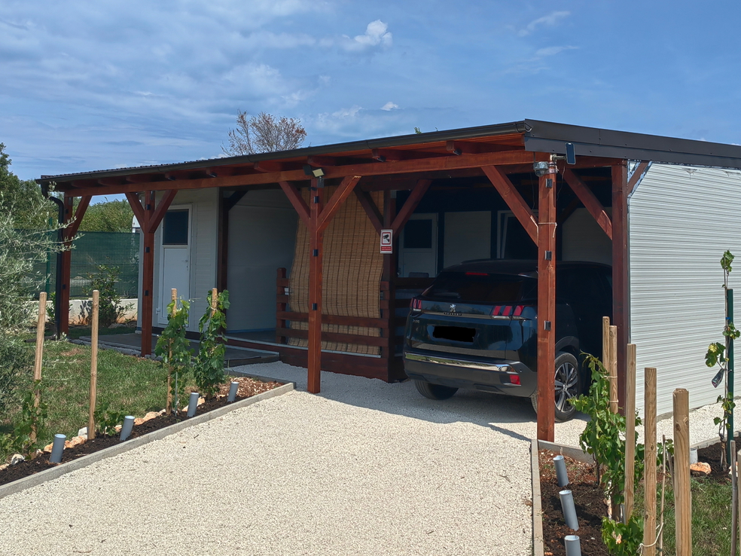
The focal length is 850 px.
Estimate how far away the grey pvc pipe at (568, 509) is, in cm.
517.7
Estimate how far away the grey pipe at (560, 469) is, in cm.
613.9
